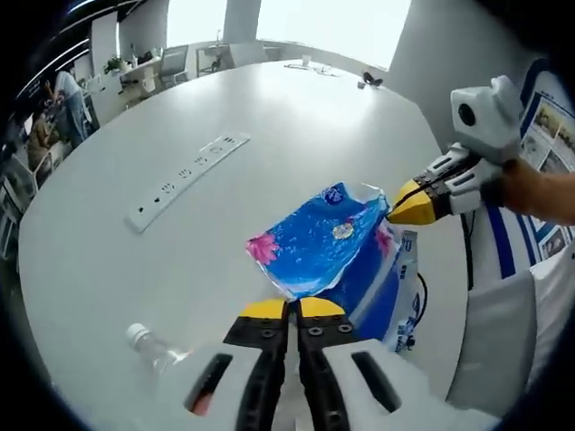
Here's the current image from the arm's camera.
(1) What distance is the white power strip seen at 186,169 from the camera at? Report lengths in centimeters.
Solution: 30.8 centimeters or so.
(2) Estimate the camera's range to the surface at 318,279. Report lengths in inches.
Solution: About 5.0 inches from the camera.
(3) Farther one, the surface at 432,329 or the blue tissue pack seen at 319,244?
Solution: It's the surface at 432,329.
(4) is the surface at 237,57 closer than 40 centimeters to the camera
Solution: Nope.
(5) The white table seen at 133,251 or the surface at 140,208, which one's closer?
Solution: I'd say the white table seen at 133,251.
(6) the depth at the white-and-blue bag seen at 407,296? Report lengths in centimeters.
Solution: I'd say 19.2 centimeters.
